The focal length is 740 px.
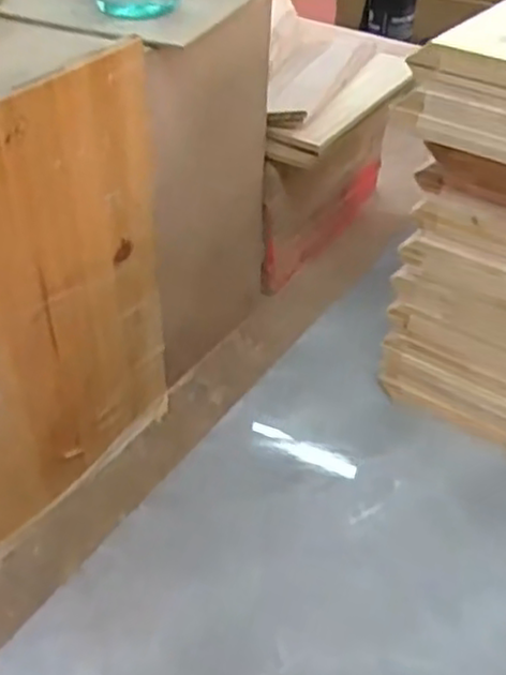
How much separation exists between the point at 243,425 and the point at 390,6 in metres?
0.849

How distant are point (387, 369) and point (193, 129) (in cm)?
31.7

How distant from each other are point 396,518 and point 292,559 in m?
0.097

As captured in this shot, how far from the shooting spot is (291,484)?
0.685m

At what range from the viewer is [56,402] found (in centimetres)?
60.4

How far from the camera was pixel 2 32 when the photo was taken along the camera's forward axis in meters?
0.547

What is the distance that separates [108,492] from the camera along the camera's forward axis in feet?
2.228

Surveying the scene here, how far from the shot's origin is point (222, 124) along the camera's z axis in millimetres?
642

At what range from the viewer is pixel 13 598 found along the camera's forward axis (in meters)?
0.604

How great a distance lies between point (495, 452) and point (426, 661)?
0.216 m

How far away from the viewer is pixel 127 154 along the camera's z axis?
1.817ft

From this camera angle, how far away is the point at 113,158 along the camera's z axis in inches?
21.35

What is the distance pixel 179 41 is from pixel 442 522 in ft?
1.456

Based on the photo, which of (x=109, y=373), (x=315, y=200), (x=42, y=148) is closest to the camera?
(x=42, y=148)

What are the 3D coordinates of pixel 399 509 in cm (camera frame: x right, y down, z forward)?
(12.6, 14.8, 65.2)

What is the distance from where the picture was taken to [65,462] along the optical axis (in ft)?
2.135

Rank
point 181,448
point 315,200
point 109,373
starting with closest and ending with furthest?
point 109,373, point 181,448, point 315,200

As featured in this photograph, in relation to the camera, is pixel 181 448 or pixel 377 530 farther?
pixel 181 448

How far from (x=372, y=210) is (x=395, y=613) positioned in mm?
629

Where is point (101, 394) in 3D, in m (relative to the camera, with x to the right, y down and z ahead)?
(-0.133, 0.050, 0.650)

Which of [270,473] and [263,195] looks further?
[263,195]

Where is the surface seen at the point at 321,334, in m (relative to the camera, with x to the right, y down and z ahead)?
(0.075, -0.003, 0.821)
